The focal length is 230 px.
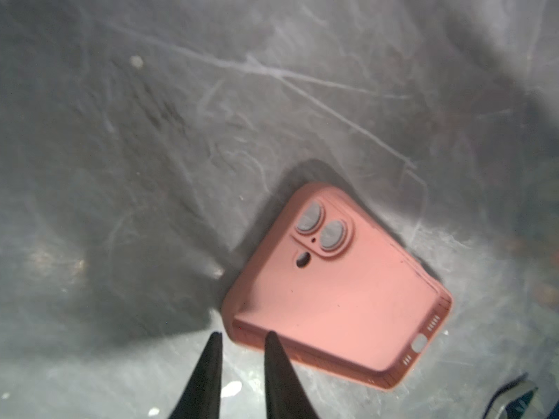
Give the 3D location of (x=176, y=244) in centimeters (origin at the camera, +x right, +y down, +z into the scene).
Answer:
(-3.9, 1.2, 8.3)

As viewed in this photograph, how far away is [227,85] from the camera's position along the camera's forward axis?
0.252 feet

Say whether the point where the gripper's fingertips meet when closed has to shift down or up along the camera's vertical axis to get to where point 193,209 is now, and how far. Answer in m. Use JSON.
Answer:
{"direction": "up", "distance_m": 0.052}

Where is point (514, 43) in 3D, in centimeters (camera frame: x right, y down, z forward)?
(11.7, -7.9, 13.9)

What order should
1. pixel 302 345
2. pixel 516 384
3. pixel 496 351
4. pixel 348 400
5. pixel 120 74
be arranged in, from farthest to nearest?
pixel 516 384, pixel 496 351, pixel 348 400, pixel 302 345, pixel 120 74

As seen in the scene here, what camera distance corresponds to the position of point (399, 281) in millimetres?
151

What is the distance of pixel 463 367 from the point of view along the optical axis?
241mm

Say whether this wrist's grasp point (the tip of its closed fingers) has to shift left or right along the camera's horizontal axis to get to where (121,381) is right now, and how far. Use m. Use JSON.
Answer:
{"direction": "left", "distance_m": 0.050}

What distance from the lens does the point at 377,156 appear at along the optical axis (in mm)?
118

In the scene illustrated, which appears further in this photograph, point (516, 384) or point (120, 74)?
point (516, 384)

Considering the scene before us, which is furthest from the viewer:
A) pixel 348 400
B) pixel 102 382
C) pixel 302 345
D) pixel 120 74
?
pixel 348 400

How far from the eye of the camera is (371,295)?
14.3cm

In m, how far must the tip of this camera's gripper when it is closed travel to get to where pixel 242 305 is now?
0.015

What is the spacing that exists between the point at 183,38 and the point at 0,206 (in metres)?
0.070

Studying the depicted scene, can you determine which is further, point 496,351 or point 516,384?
point 516,384

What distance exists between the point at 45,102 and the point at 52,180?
0.80 inches

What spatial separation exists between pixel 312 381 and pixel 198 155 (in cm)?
7.4

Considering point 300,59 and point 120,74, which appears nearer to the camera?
point 120,74

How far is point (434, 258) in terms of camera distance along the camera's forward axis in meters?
0.165

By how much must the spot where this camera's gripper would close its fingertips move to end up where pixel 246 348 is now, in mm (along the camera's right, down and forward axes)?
(-2, 13, 21)

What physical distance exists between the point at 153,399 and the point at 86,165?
0.324 feet

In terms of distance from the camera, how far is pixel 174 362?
0.097m

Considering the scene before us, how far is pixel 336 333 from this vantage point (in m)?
0.138

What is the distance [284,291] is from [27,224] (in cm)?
9.8

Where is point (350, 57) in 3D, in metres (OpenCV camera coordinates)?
(0.027, -0.055, 0.096)

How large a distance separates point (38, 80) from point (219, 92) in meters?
0.049

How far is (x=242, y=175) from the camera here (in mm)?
88
